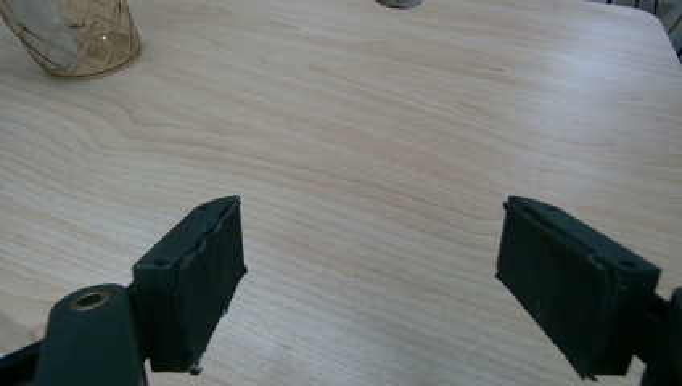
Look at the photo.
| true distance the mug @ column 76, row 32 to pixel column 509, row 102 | 30 cm. |
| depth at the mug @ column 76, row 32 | 24 cm. |
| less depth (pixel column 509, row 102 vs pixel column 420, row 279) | Pixel column 420, row 279. |
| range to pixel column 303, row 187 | 19 cm. |
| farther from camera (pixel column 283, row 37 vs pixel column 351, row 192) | Pixel column 283, row 37. |
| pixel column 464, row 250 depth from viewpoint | 17 cm. |
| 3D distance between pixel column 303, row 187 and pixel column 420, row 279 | 8 cm. |
